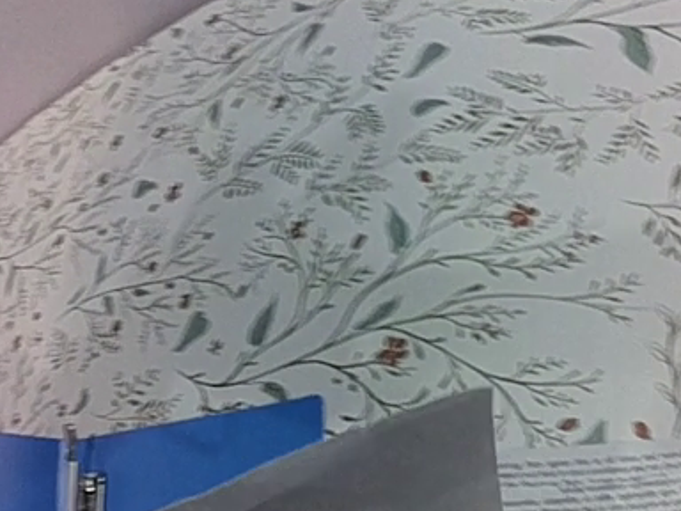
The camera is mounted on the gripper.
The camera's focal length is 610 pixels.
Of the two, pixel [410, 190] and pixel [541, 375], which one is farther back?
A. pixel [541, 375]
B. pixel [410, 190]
B
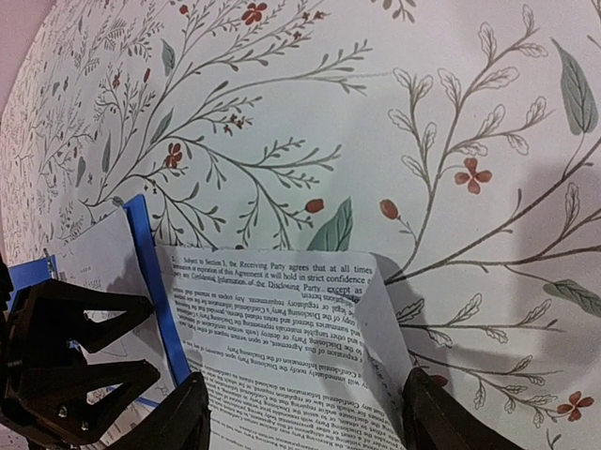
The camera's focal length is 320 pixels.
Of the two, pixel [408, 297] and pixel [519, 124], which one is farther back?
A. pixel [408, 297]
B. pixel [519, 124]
A
